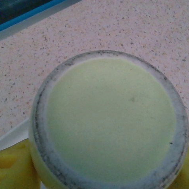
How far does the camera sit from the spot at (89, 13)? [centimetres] It's roughly 23.9 centimetres from the lens.
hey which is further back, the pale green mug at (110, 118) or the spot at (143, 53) I'd go with the spot at (143, 53).
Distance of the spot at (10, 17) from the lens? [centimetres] Approximately 24.3 centimetres.
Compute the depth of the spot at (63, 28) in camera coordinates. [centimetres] Roughly 22.3 centimetres.
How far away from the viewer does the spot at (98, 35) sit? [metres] The spot at (98, 35) sits about 0.219 metres away.
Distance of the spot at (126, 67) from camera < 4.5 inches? Yes
